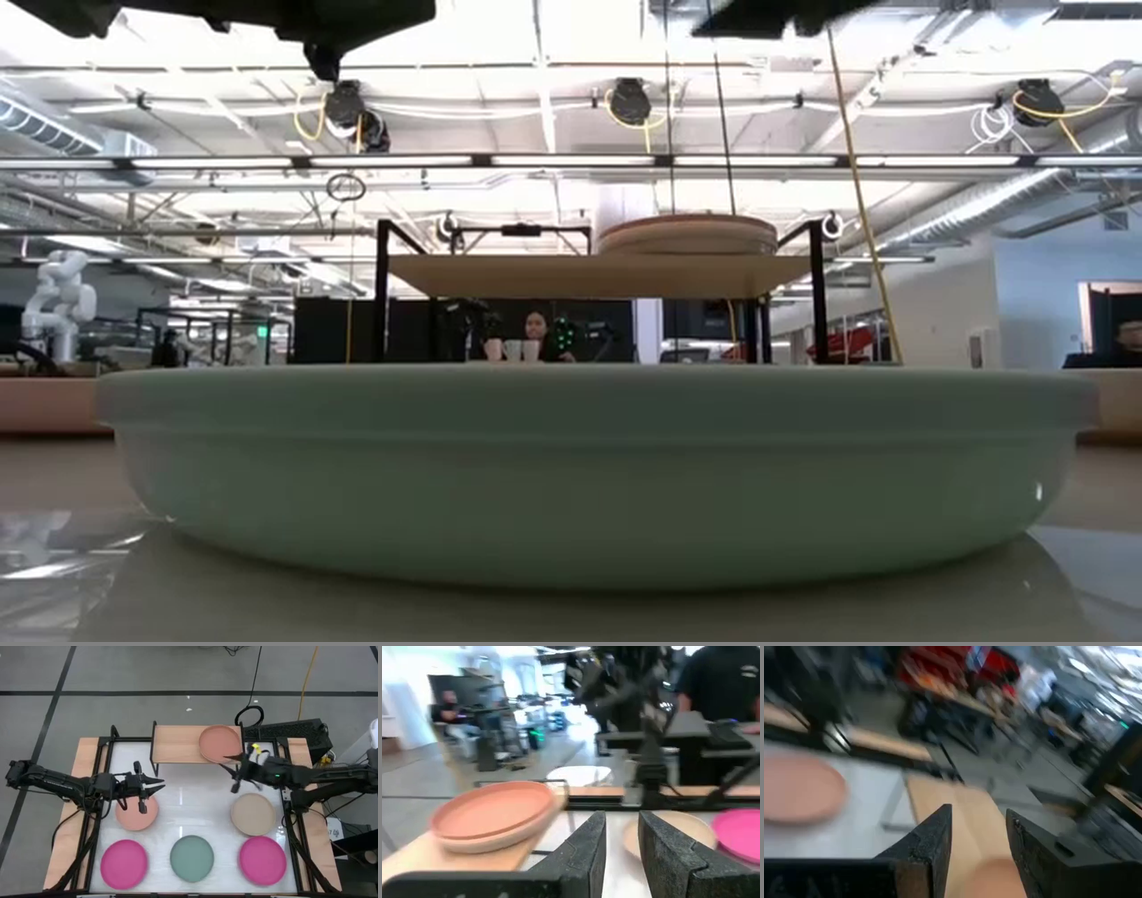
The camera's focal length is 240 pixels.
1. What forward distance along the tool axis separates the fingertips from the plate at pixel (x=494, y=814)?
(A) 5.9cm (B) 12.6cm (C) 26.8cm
(C)
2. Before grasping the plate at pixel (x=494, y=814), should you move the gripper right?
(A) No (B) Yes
(A)
